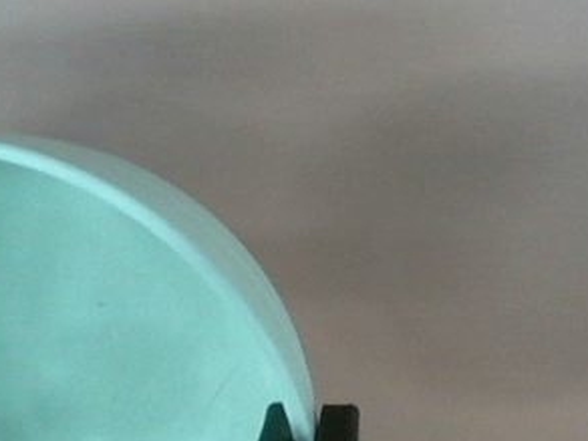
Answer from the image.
Checking: how far is point (69, 101) from my camera right now? -> Approximately 322 millimeters
I need to know if point (363, 323) is closer than 220 millimeters to the camera. Answer yes or no. -> No
From where the camera stands, is point (202, 371) or point (309, 170) closer? -> Point (202, 371)
Depth to point (582, 180), please. -> Approximately 291 millimeters
depth from camera for point (532, 194) -> Approximately 297 millimeters
What depth would a depth sensor at the camera report for point (496, 232)? -> Approximately 305 millimeters
For the log: distance between point (582, 180) and point (69, 101)? -> Approximately 207 millimeters
